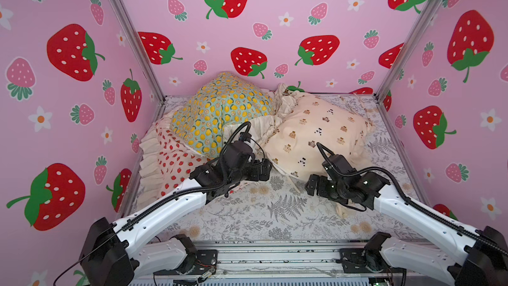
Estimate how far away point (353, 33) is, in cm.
102.0
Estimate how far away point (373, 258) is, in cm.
65.6
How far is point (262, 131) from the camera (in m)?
0.942
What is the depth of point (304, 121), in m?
0.969
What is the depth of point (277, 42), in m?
1.043
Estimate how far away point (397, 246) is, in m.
0.614
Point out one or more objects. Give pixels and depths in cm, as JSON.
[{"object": "aluminium base rail frame", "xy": [236, 266], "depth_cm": 74.8}]
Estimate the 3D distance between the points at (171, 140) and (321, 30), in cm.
79.6
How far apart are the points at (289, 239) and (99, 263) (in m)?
0.572
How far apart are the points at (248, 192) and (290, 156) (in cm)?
22.0
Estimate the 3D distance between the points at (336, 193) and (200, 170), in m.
0.403
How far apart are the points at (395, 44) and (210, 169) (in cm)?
99.8
